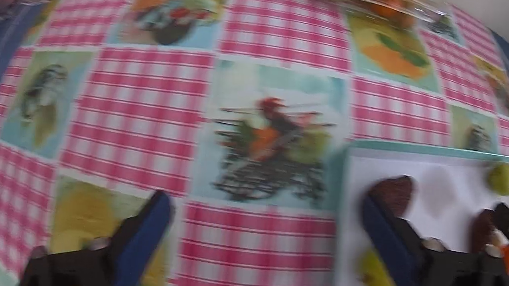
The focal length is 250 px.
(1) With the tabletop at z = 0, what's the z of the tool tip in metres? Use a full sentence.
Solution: The fingertips are 0.034 meters off the tabletop.
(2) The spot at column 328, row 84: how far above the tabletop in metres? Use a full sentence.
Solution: Measured up from the tabletop, the spot at column 328, row 84 is at 0.000 meters.
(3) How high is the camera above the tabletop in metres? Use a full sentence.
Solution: The lens's height over the tabletop is 0.167 meters.
